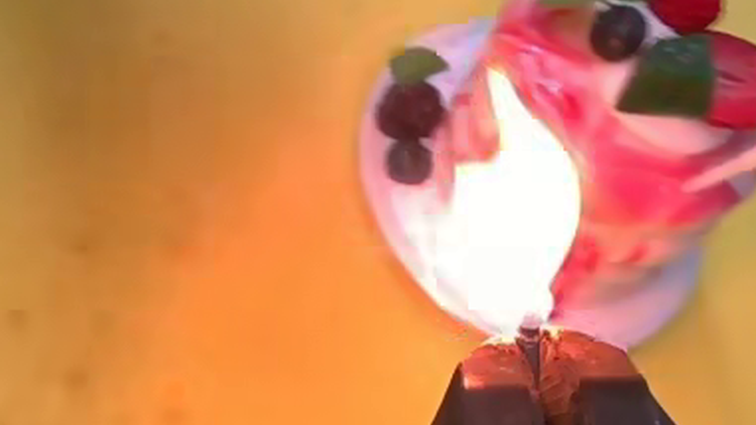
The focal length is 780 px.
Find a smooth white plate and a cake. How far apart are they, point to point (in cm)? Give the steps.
Smooth white plate: at (659, 298), depth ≈ 24.6 cm
Cake: at (598, 140), depth ≈ 20.0 cm
Difference across the image ≈ 5.0 cm
Depth difference = 24.6 − 20.0 = 4.6 cm
Total distance = √(difference across the image² + depth difference²) = √(5.0² + 4.6²) = 6.8 cm
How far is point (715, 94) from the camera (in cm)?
19.4
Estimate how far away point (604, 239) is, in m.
0.22
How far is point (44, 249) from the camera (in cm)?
19.7
